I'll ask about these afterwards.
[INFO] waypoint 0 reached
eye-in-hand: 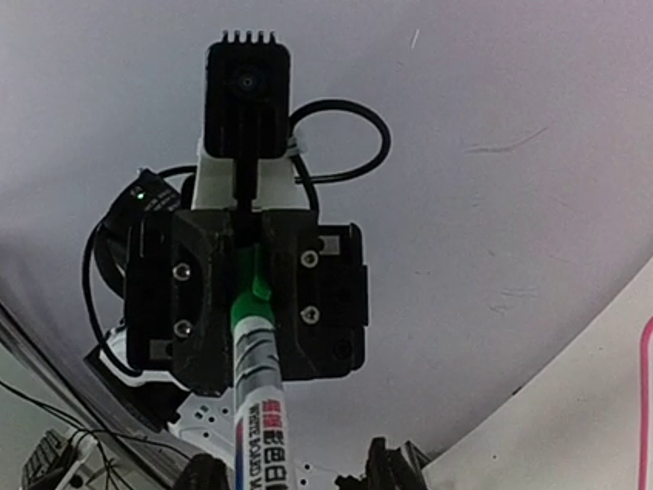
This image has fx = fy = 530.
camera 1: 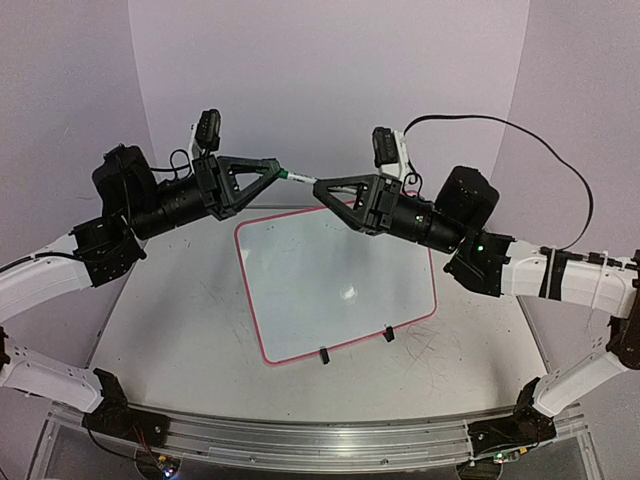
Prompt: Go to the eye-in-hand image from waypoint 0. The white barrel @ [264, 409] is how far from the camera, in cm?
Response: 10 cm.

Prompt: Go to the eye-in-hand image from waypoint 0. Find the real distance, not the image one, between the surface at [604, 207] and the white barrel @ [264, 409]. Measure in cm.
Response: 72 cm.

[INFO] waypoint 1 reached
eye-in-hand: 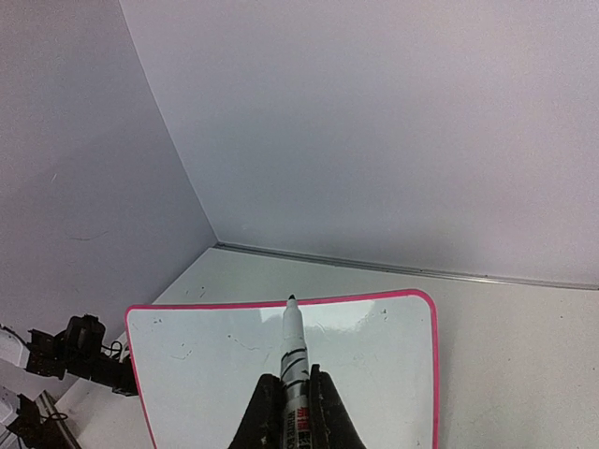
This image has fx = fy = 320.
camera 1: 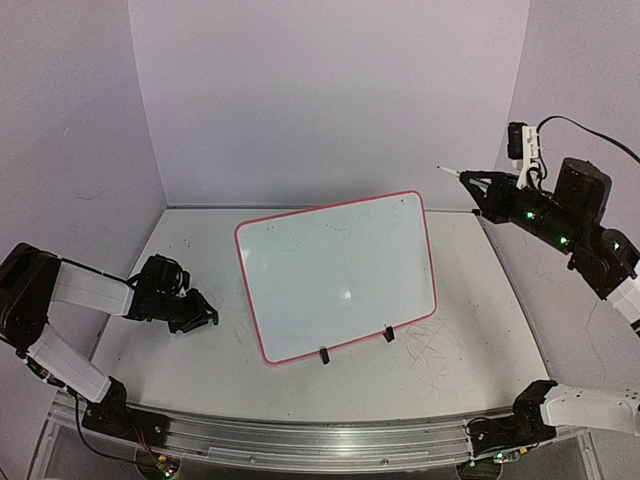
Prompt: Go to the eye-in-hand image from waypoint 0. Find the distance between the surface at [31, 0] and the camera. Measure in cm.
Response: 57 cm.

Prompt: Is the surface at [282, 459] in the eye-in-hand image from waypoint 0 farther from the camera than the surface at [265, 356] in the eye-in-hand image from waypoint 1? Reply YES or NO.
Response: NO.

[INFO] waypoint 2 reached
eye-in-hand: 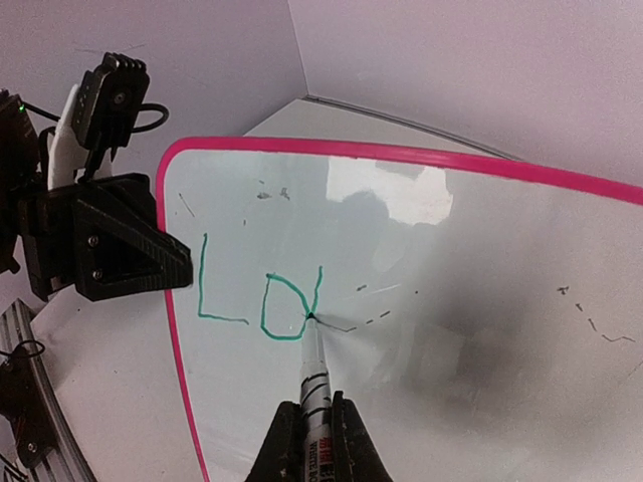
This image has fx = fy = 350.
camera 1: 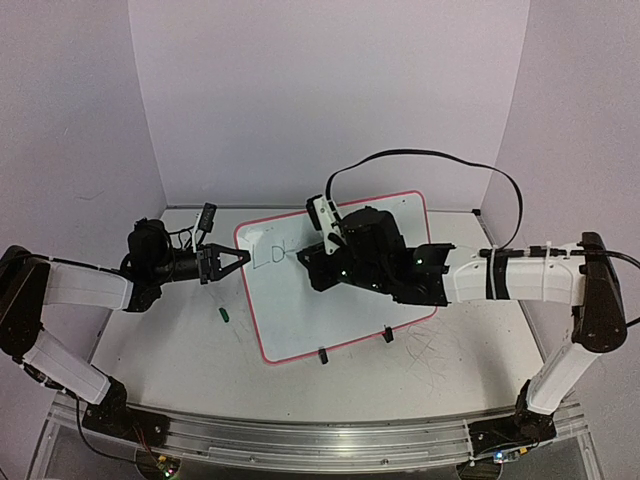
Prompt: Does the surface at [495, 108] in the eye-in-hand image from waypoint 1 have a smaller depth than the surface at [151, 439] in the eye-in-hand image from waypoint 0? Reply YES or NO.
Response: YES.

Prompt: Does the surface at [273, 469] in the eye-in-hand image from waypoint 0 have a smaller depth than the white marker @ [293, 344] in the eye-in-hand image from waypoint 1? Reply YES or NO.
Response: YES.

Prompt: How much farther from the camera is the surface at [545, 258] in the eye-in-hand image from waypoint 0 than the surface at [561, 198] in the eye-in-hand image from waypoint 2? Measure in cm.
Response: 60 cm.

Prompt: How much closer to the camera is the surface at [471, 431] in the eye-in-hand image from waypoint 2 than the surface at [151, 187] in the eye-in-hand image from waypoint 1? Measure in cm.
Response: 76 cm.

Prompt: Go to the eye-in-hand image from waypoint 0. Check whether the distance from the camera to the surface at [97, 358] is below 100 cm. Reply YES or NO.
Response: YES.

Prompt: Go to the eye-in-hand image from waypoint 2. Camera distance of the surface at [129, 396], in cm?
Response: 35 cm.

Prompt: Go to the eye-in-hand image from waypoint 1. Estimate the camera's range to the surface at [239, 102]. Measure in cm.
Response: 71 cm.

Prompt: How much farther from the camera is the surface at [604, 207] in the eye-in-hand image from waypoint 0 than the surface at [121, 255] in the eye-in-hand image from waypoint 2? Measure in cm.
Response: 50 cm.

